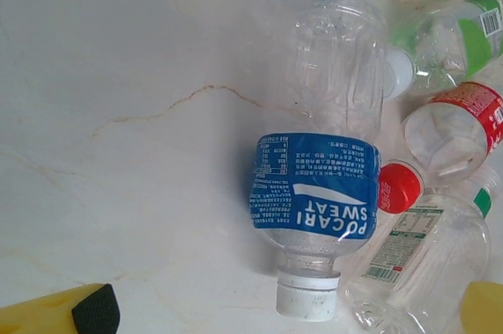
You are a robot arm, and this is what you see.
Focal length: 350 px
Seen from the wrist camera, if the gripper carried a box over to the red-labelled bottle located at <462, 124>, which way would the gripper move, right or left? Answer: right
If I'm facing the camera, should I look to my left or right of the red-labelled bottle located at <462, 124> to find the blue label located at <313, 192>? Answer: right
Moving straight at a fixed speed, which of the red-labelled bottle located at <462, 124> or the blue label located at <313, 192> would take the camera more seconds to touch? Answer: the red-labelled bottle
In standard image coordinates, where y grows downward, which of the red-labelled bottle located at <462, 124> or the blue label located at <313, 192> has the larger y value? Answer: the blue label
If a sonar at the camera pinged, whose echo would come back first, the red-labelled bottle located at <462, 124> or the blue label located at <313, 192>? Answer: the blue label
